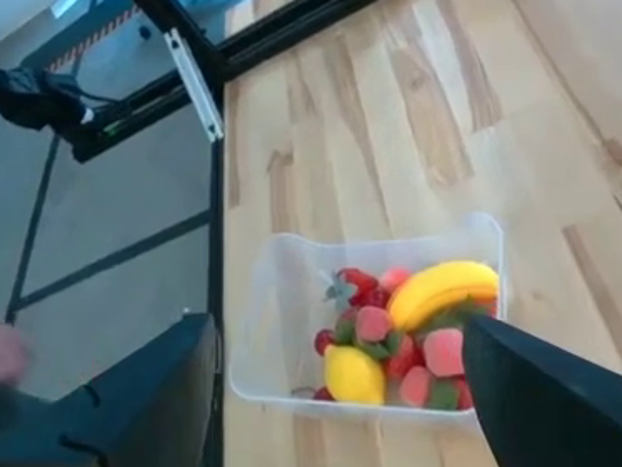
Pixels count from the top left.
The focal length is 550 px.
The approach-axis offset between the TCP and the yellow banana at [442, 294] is 0.271 m.
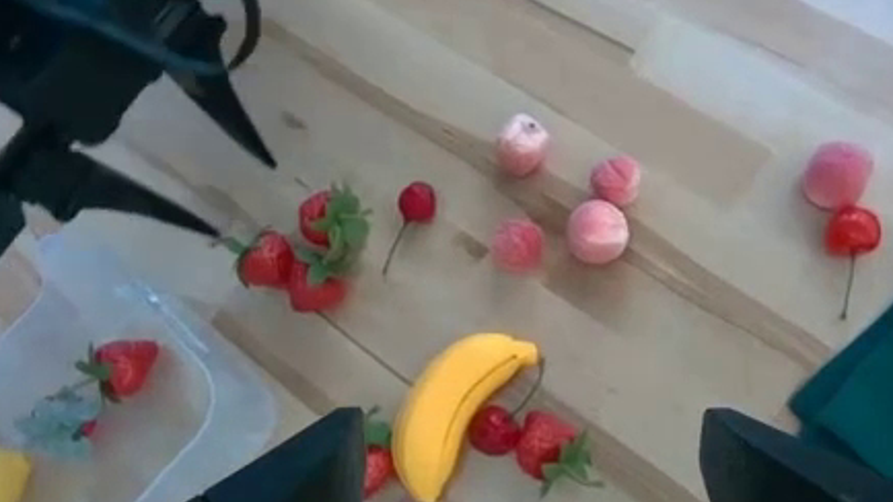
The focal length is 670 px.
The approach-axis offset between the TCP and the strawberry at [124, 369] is 0.250 m.
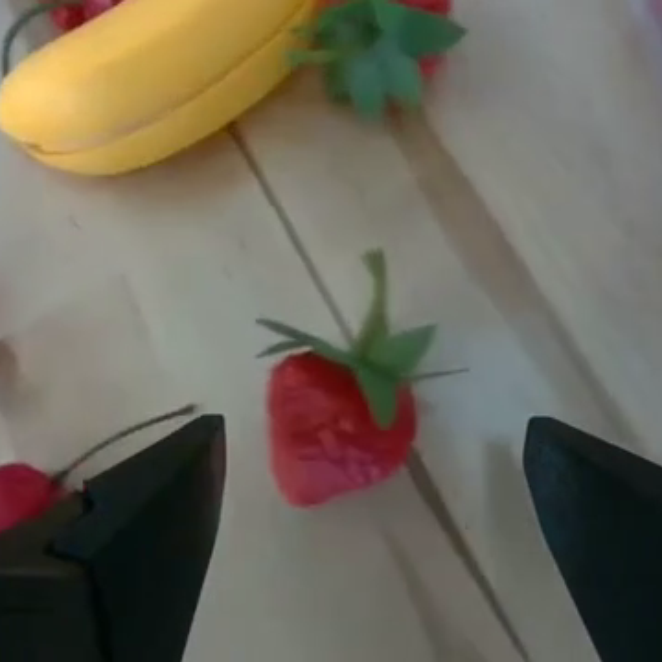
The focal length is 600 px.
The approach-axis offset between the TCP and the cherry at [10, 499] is 0.008 m.
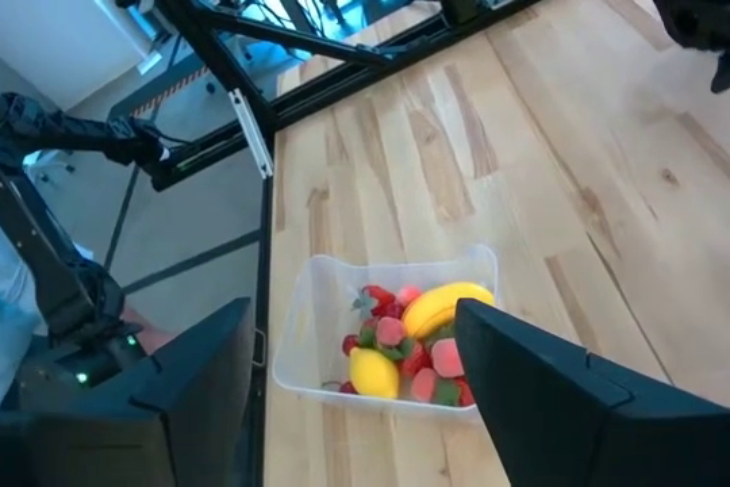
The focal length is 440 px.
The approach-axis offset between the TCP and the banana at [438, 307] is 0.266 m.
